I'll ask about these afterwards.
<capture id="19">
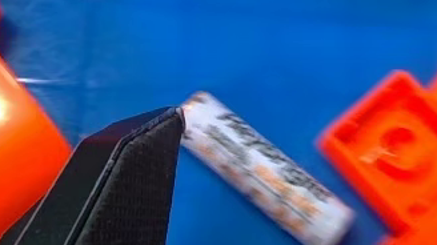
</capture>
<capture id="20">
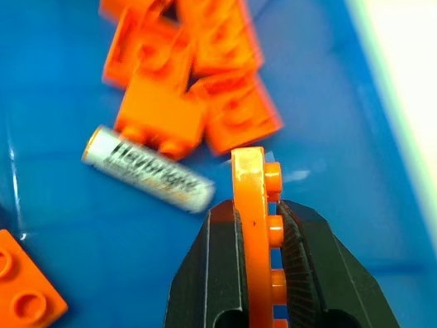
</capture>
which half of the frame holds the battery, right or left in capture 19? right
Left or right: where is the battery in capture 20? left
